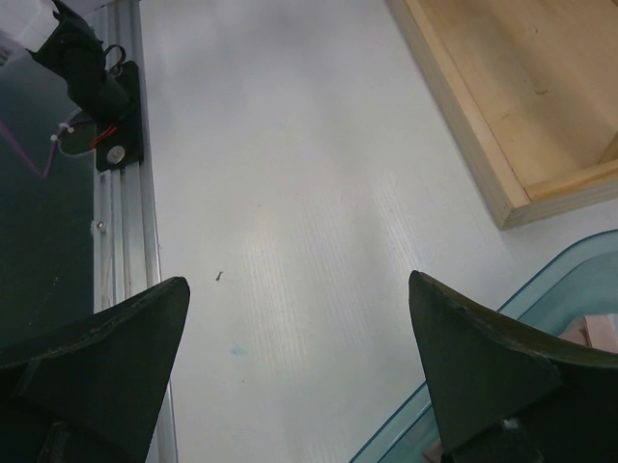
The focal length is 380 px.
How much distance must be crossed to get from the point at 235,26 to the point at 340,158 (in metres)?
0.309

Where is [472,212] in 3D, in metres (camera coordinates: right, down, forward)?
(0.160, -0.021, 0.376)

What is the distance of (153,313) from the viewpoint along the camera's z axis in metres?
0.116

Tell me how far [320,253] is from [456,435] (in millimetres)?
301

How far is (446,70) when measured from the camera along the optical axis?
392 mm

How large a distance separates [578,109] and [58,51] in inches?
22.93

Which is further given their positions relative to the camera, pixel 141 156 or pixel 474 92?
pixel 141 156

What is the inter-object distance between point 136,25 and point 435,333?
739 mm

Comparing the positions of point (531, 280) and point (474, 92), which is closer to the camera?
point (531, 280)

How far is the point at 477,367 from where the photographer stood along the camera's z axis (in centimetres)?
8.9

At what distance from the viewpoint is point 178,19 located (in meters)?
0.624

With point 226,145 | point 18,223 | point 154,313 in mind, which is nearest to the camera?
point 154,313

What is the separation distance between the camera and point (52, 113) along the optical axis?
61.0 cm

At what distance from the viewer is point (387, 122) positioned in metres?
0.442

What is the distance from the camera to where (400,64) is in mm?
471

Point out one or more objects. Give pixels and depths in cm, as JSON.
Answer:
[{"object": "translucent blue basin", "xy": [539, 301], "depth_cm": 28.9}]

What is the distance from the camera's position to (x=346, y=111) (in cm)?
46.3

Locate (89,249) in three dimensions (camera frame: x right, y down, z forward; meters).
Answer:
(-0.282, 0.019, 0.481)
